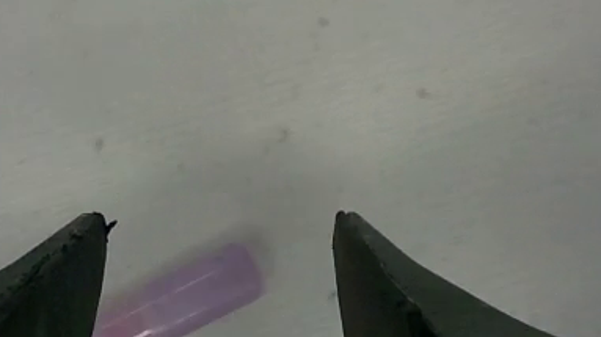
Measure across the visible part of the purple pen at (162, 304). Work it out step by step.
Actual span ≈ 2.4 cm
Opposite edges: (151, 281), (178, 335)
Span in the image = √((178 - 151)² + (335 - 281)²) = 60 px
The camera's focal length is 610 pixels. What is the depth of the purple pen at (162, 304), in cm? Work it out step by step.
Depth = focal length × actual span / span in the image = 610 × 2.4 / 60 = 24.4 cm
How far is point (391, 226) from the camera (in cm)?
24.6
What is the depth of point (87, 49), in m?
0.252
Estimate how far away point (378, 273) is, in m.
0.104
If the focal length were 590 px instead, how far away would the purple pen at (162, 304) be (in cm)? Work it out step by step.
Depth = focal length × actual span / span in the image = 590 × 2.4 / 60 = 23.6 cm
